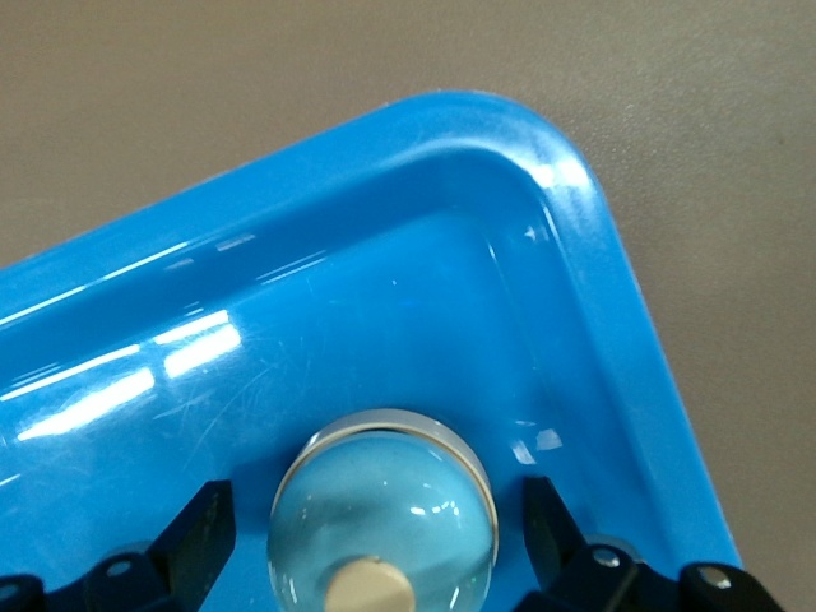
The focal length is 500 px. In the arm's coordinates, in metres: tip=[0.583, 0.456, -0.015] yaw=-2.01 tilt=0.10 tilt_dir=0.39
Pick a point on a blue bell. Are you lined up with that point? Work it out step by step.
Blue bell: at (380, 515)
Where the gripper would land: (378, 487)
Offset right in the picture ≈ 0.008 m
Offset up in the picture ≈ 0.016 m, ignoring height (the point only appears below the landing spot because of the viewpoint)
Picture right, in the arm's axes = (cos(yaw), sin(yaw)) = (cos(-2.01), sin(-2.01)) = (-0.425, -0.905)
Picture up, in the arm's axes = (-sin(yaw), cos(yaw)) = (0.905, -0.425)
Move = offset right · picture right + offset up · picture up = 0.008 · (-0.425, -0.905) + 0.016 · (0.905, -0.425) = (0.011, -0.014) m
New position = tip + move = (0.583, 0.456) + (0.011, -0.014) = (0.594, 0.442) m
Length of the move = √(0.011² + (-0.014)²) = 0.018 m
Lined up (within 0.02 m)? 0.018 < 0.02, so yes
